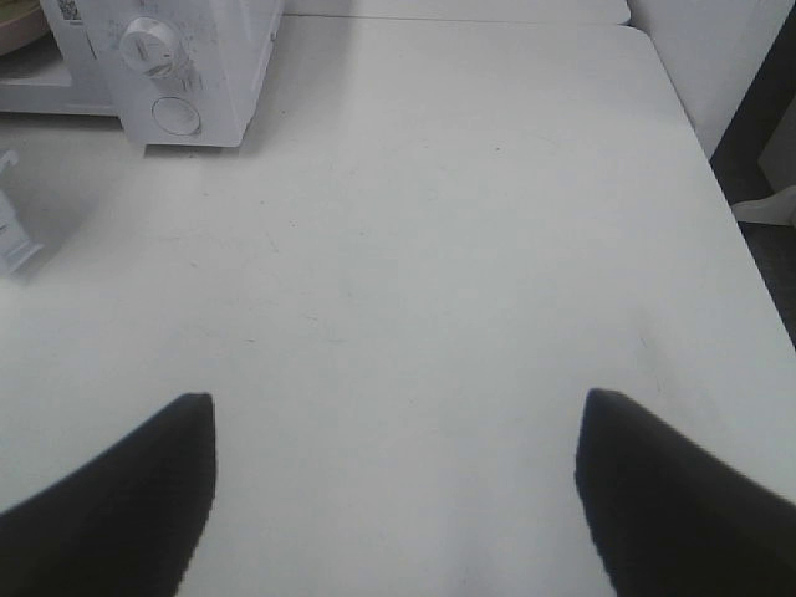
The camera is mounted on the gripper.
Query: Should you shift left or right to be lined up with the microwave at pixel [174, 50]?
Result: left
Query: How far is the microwave at pixel [174, 50] displaced vertically from the end effector's aim, in the end effector frame, in metres?
Result: up by 0.062
Query: If the end effector travels 0.9 m straight along where it's pointed, does it stop short of the microwave at pixel [174, 50]? Write 1 for yes and 0 for no.
Result: 0
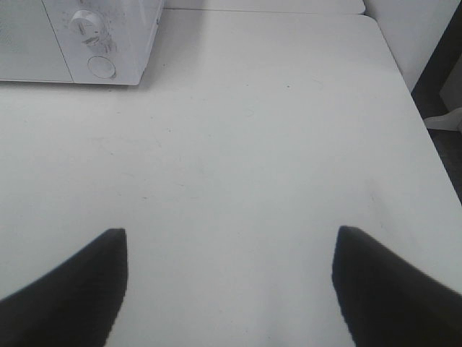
Query: Should you shift left or right to be lined up with the microwave at pixel [80, 37]?
Result: left
Query: How far is the microwave at pixel [80, 37] displaced vertically from the end effector's aim, in the end effector frame, in metres?
Result: up by 0.053
Query: If the end effector travels 0.51 m straight along where it's pointed, does it stop short of the microwave at pixel [80, 37]? Write 1 for yes and 0 for no.
Result: 0
